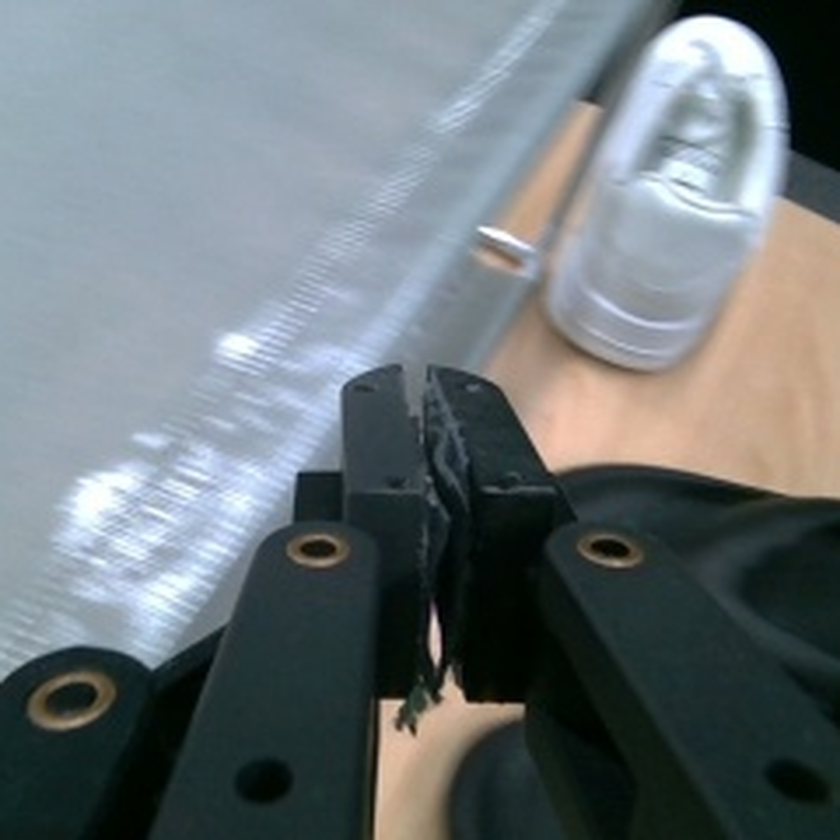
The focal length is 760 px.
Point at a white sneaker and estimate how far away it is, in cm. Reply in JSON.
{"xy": [698, 218], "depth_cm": 32.6}
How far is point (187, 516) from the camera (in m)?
0.138
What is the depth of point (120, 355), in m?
0.156
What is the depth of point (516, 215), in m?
0.454
